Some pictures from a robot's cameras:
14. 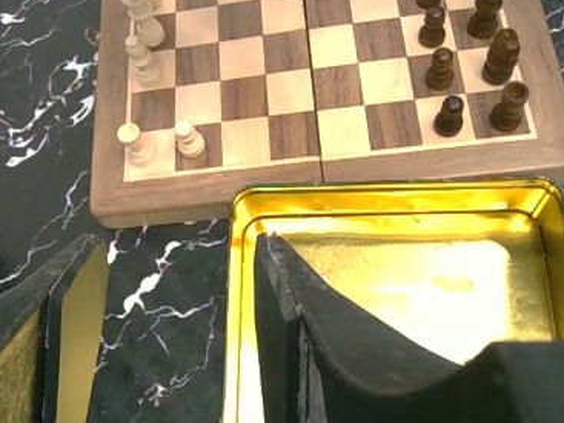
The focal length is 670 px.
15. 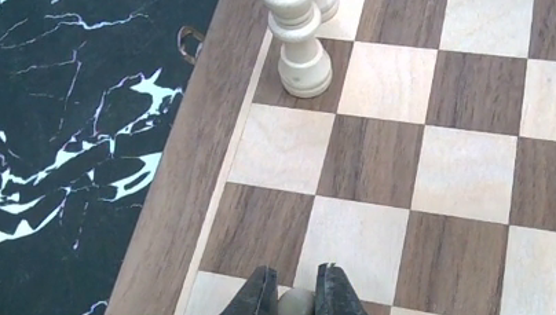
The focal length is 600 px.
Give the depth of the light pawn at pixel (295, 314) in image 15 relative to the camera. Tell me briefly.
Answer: Depth: 15.8 centimetres.
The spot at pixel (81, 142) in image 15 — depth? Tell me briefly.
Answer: 24.5 centimetres from the camera.
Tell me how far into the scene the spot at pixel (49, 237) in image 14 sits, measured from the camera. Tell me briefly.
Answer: Somewhere near 42.6 centimetres.
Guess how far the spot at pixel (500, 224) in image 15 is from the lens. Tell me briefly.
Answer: The spot at pixel (500, 224) in image 15 sits about 17.1 centimetres away.
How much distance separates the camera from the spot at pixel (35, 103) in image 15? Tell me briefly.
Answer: Approximately 25.9 centimetres.
